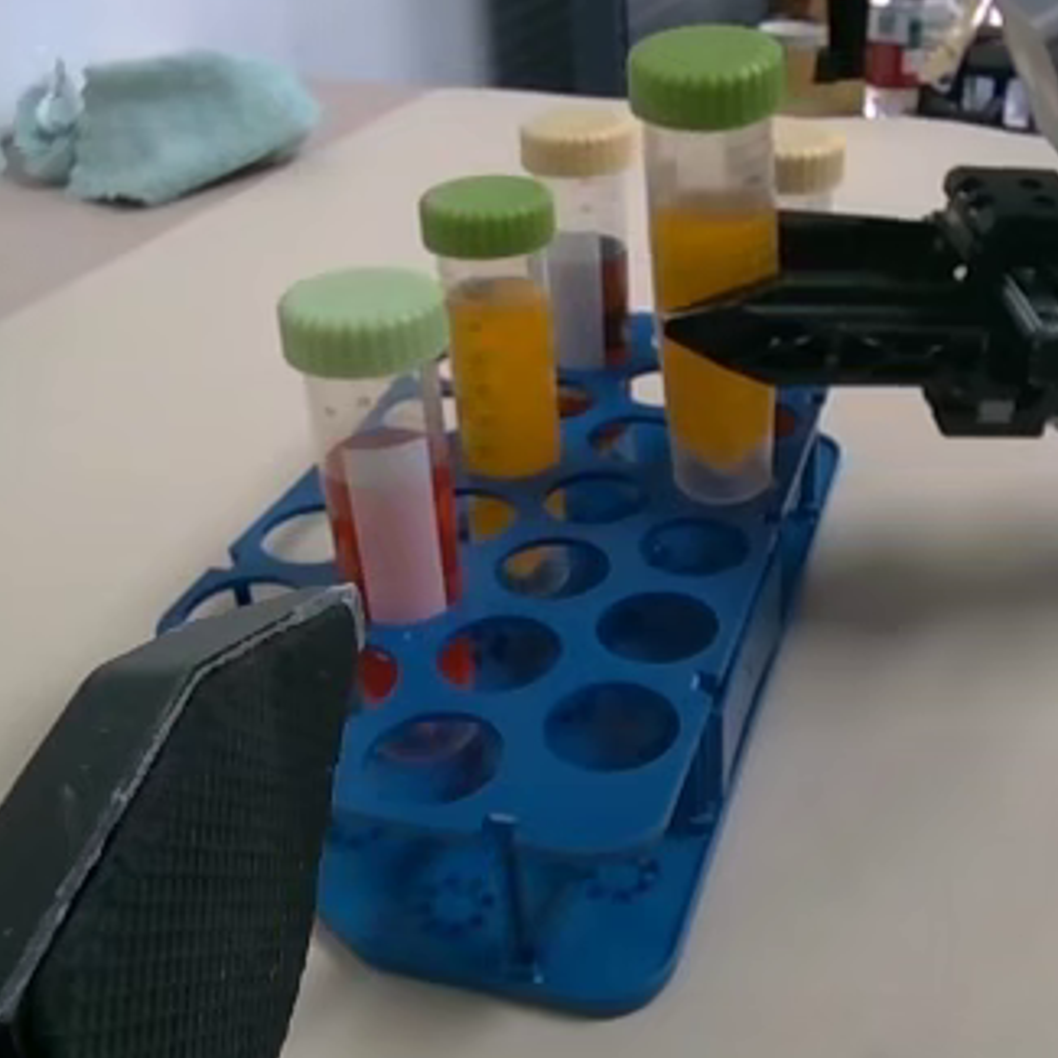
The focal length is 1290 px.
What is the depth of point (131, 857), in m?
0.07
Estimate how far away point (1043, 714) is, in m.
0.33
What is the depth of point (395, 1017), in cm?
25.0
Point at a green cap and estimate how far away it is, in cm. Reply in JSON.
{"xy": [701, 76], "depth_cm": 26.9}
